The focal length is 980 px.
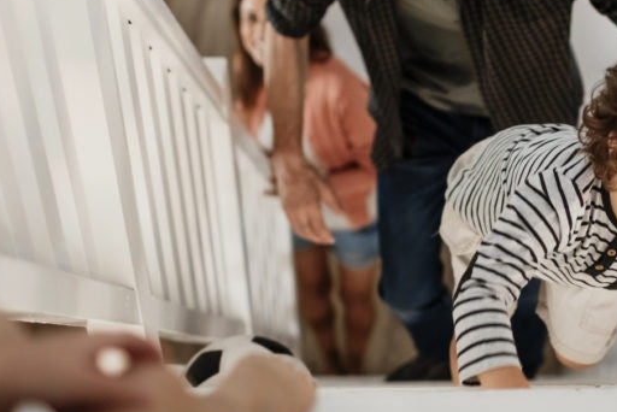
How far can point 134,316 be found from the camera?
1.53 metres

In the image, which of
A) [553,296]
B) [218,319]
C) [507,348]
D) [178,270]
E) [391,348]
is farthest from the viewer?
[391,348]

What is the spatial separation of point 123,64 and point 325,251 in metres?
1.59

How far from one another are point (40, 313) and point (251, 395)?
0.55m

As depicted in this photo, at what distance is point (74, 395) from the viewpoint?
64 centimetres

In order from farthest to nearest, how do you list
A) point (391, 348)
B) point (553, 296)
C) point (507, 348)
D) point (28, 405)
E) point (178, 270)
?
point (391, 348), point (178, 270), point (553, 296), point (507, 348), point (28, 405)

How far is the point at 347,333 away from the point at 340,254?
0.44 metres

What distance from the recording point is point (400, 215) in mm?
2176

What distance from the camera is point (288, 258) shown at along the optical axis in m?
3.04

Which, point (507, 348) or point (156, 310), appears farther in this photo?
point (156, 310)

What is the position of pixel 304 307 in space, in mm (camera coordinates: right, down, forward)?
(-8, 317, 3089)

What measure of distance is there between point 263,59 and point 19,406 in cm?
196

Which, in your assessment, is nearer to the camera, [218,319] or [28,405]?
[28,405]

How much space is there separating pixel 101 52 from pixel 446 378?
143cm

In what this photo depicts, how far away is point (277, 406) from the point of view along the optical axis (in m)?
0.77

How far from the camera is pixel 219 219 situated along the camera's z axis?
231 cm

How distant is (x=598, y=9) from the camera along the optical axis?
1.72 metres

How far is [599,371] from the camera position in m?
2.67

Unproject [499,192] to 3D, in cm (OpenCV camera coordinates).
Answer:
(29, -2, 147)

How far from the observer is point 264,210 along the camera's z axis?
109 inches

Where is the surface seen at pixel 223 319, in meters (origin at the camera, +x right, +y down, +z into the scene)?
(-0.19, 0.26, 2.33)

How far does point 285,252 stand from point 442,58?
1.14 metres
